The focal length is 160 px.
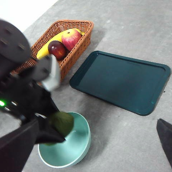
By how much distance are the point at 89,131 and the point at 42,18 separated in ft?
2.43

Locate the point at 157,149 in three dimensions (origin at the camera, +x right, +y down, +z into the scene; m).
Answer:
(0.146, 0.131, 0.323)

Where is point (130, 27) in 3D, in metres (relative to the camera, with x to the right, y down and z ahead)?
(0.164, -0.218, 0.588)

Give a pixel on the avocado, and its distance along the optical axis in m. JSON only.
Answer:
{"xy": [61, 122], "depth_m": 0.298}

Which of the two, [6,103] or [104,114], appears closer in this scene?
[6,103]

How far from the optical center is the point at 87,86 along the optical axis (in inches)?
19.03

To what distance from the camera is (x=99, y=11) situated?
732mm

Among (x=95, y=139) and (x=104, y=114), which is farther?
(x=104, y=114)

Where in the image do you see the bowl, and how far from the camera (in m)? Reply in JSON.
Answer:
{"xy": [76, 150], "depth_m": 0.373}

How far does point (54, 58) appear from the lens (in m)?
0.26

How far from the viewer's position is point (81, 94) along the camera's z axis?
0.48 m

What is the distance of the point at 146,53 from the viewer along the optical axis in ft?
1.59

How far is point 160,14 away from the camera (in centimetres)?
57.3

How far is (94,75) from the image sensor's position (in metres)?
0.50

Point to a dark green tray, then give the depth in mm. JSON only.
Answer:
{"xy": [121, 80], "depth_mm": 452}

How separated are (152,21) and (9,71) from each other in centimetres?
53.2

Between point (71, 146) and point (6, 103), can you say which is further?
point (71, 146)

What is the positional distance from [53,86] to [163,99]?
27.2 cm

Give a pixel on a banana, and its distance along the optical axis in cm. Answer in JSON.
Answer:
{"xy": [46, 48], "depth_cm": 59.2}

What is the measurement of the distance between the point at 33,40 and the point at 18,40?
1.951 feet

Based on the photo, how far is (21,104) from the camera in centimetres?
24.3
